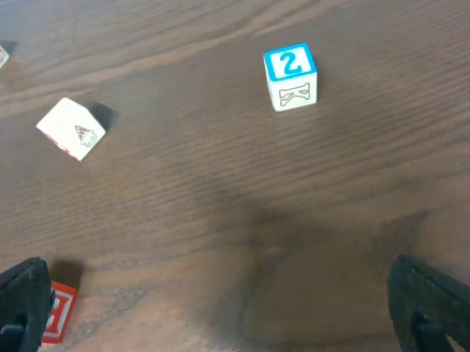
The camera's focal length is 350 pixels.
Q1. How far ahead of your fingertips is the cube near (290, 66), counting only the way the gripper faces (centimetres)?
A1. around 15.5 cm

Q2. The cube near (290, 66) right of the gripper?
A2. yes

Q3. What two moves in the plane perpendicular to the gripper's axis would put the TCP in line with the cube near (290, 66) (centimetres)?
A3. 4.7 cm right; 3.2 cm up

